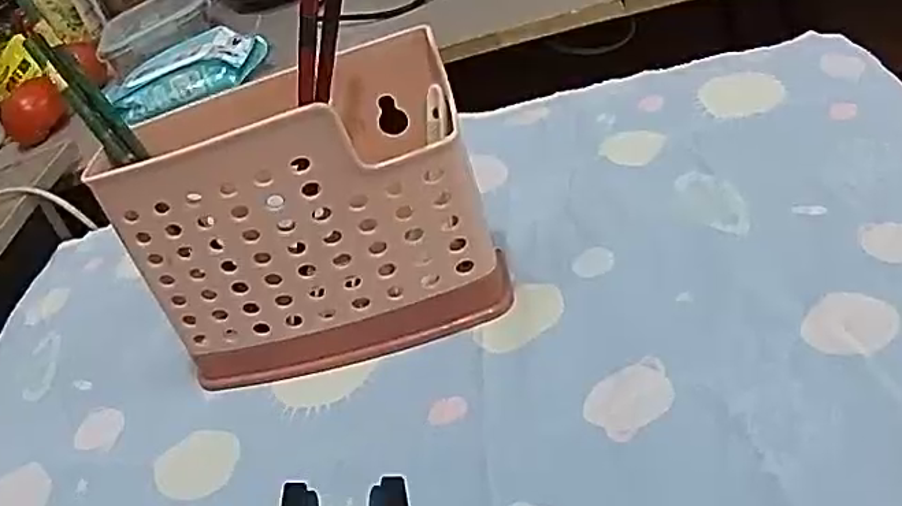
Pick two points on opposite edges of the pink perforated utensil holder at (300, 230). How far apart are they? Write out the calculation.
True size ≈ 18.5 cm
Edge pixels: (135, 265), (468, 154)
Size in the image = √((468 − 135)² + (265 − 154)²) = 351 px
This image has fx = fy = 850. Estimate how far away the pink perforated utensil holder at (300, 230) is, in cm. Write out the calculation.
Distance = focal length × true size ÷ size in the image = 850 × 18.5 ÷ 351 = 44.8 cm
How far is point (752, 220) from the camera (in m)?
0.426
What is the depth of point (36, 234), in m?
0.806
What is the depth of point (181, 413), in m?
0.477
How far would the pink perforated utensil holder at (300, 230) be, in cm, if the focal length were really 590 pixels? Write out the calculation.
Distance = focal length × true size ÷ size in the image = 590 × 18.5 ÷ 351 = 31.1 cm
